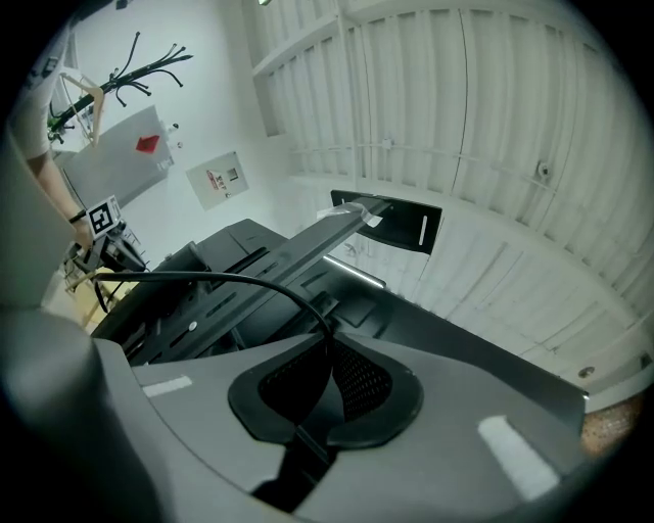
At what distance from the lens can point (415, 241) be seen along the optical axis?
0.289 meters

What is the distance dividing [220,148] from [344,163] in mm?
1429

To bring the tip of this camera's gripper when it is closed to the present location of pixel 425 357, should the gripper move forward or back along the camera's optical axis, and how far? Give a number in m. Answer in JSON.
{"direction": "back", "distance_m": 0.043}

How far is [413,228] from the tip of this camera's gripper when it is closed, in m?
0.266

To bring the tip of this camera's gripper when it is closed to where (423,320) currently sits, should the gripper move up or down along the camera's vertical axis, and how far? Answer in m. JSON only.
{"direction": "down", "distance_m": 0.044}

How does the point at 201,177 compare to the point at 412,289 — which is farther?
the point at 412,289

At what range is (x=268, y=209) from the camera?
210.5cm

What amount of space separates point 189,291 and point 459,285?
1995 mm

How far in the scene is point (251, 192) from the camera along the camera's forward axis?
181.8cm

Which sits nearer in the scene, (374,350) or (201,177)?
(374,350)

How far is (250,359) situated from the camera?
2.60 inches

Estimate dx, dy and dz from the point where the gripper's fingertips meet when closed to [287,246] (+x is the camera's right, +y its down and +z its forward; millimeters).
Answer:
(-44, -69, 97)

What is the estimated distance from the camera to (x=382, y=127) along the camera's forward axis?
3.376ft

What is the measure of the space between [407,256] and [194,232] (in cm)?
246.8

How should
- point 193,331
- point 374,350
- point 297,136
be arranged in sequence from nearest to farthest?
point 374,350
point 193,331
point 297,136

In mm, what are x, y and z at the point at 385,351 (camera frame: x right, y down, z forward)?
(33, 51, 74)

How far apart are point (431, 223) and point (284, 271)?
25.6 cm

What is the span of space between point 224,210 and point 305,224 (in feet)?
4.690

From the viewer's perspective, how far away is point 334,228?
0.215 meters

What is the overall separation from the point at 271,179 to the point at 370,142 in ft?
4.553

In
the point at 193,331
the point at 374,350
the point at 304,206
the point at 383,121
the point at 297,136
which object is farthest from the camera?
the point at 304,206

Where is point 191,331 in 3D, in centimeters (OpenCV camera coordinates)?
(-15.3, 8.4, 13.3)

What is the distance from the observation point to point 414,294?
1.913 metres

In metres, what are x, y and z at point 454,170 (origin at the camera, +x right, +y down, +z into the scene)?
(0.966, -0.666, 0.868)

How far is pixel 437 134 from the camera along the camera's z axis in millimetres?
790

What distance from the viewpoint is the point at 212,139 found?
1.197 metres

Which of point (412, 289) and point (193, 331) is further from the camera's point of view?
point (412, 289)
